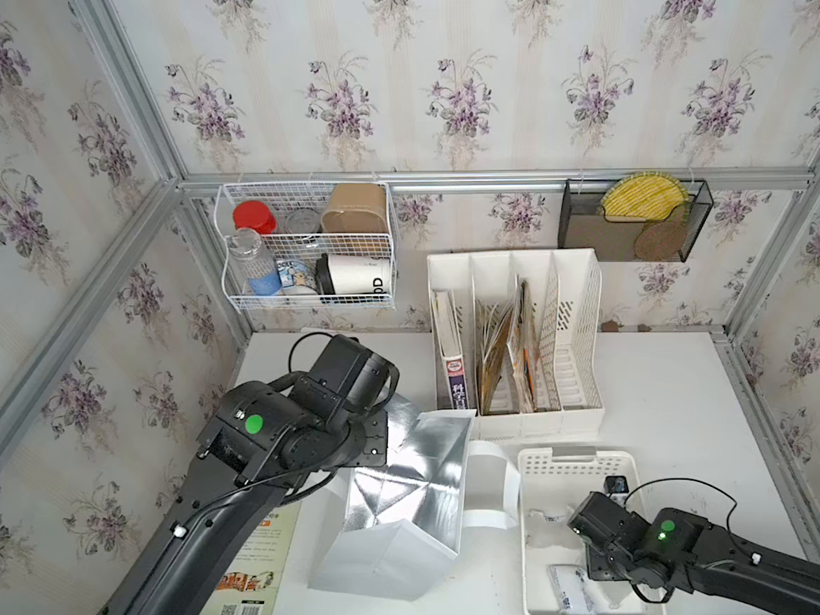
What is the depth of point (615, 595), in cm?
83.8
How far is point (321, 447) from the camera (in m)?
0.427
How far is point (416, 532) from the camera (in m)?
0.650
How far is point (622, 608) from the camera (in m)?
0.816
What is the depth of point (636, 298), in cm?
121.1
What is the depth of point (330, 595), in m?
0.829
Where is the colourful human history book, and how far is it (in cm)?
(525, 370), 91.2 cm
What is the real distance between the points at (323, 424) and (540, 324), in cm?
75.2
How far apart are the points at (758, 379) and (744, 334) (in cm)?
12.3
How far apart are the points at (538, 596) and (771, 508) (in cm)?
47.2
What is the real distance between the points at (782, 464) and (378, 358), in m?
0.915
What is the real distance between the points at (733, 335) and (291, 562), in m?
1.110
